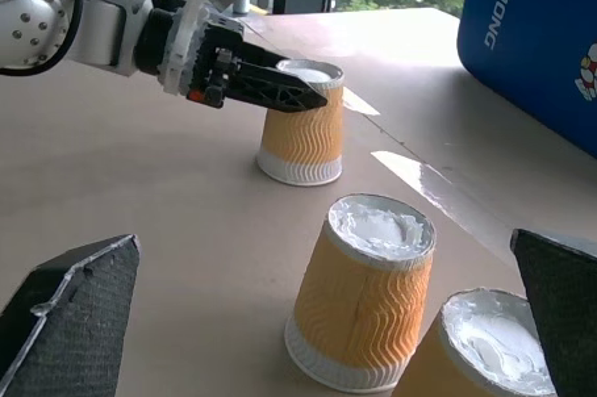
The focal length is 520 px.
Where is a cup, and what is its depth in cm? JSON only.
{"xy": [353, 329], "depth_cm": 25.1}
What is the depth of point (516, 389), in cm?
18.3
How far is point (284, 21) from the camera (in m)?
0.768
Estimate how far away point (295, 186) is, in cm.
41.9
